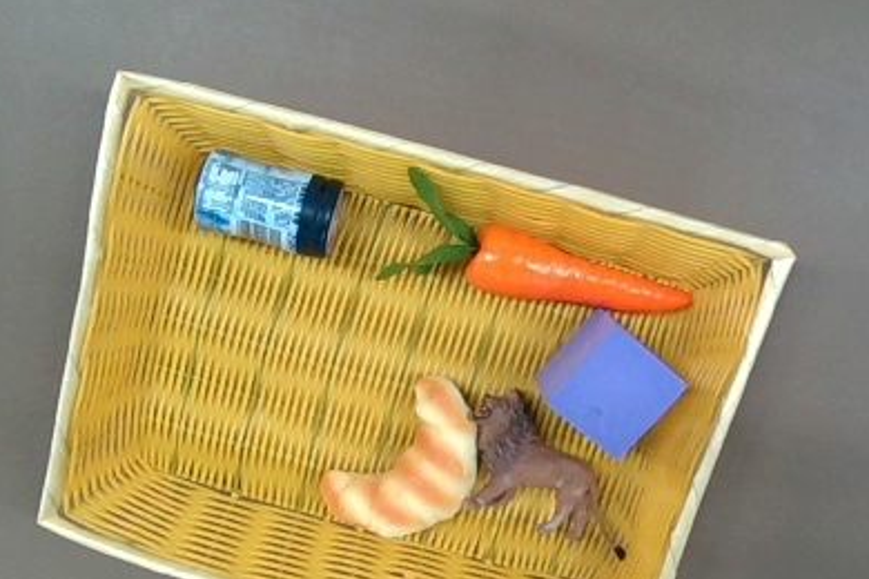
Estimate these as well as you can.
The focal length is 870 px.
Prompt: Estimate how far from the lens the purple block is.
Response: Around 50.0 cm.

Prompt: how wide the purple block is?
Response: About 7.1 cm across.

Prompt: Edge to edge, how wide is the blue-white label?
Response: Maybe 5.8 cm.

